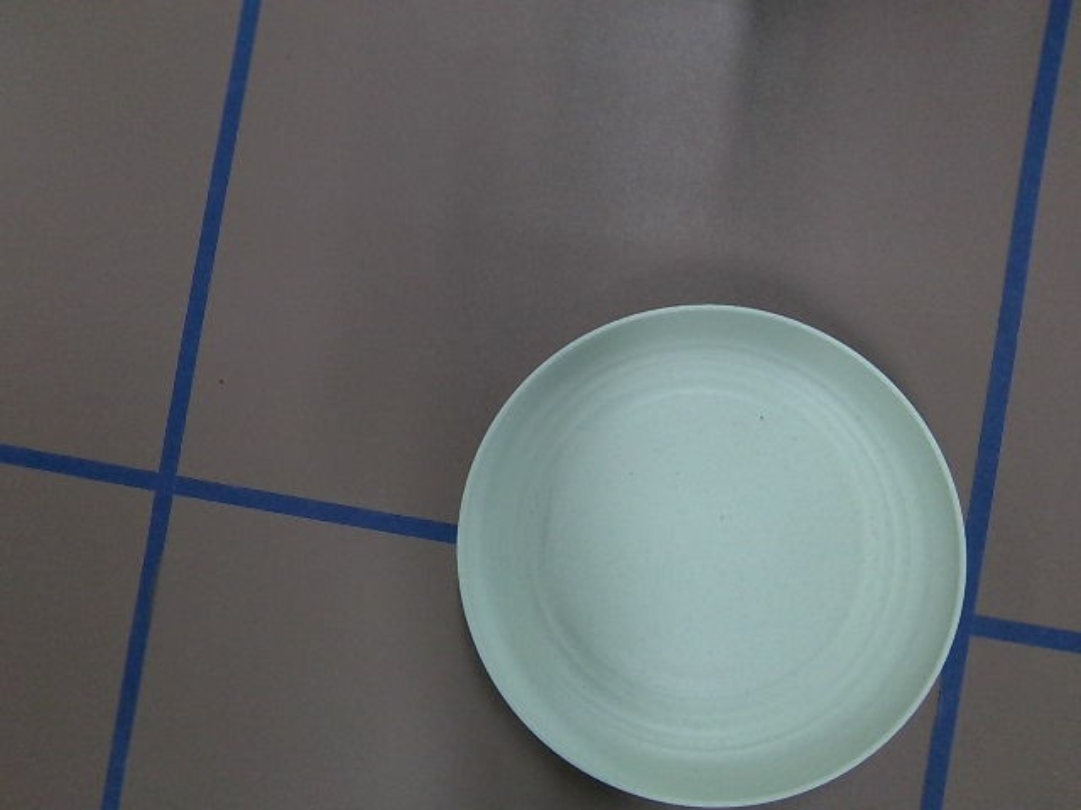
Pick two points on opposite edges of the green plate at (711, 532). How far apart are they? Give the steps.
Physical size ≈ 23.3 cm
Edges: (458, 556), (963, 556)
Size in the image = 963 − 458 = 505 px
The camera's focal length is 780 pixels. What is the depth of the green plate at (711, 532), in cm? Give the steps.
Distance = focal length × physical size / size in the image = 780 × 23.3 / 505 = 36.0 cm
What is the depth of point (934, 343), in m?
0.381
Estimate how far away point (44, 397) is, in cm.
41.9
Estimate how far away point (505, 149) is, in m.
0.402
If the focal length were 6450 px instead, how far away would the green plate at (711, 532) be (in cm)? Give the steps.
Distance = focal length × physical size / size in the image = 6450 × 23.3 / 505 = 297.6 cm
